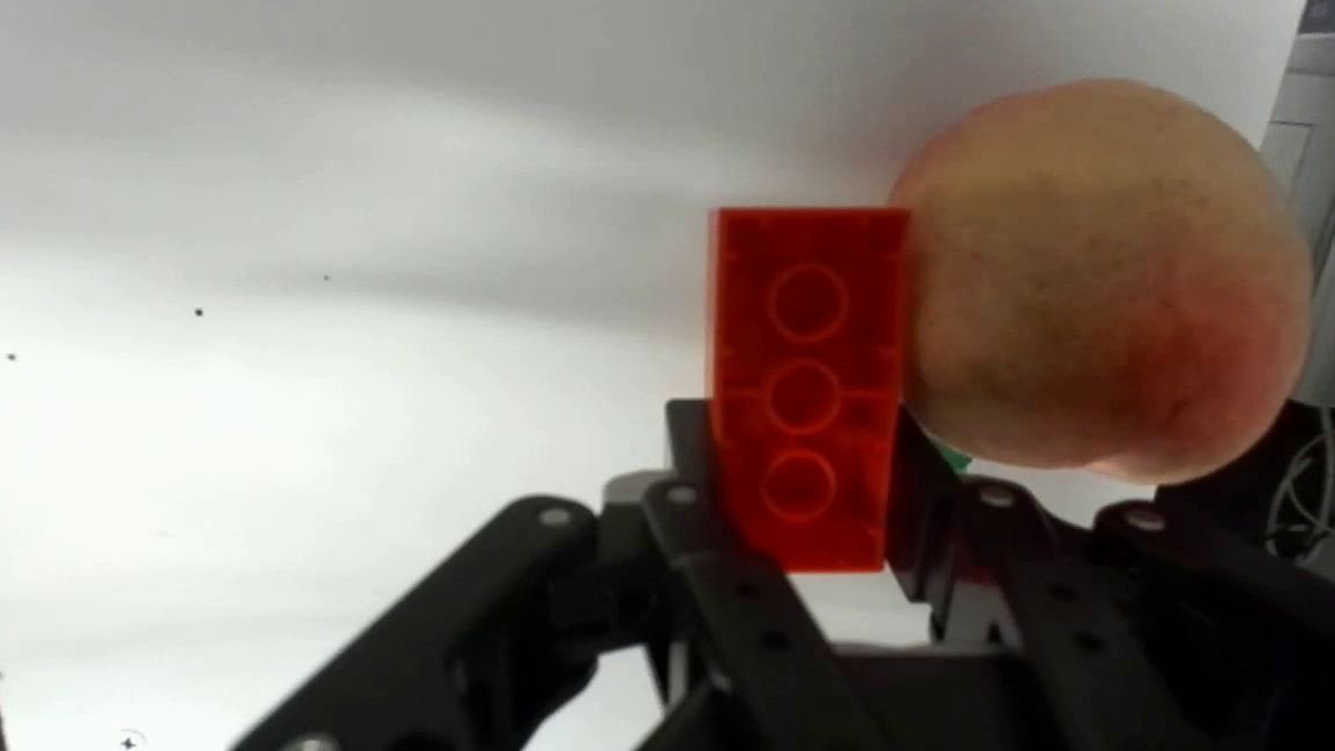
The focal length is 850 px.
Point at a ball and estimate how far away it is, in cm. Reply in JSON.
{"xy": [1104, 282], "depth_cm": 13.1}
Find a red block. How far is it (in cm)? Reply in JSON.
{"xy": [802, 351], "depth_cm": 14.3}
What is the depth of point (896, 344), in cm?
14.4
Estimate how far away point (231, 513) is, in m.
0.211
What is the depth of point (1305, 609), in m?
0.101
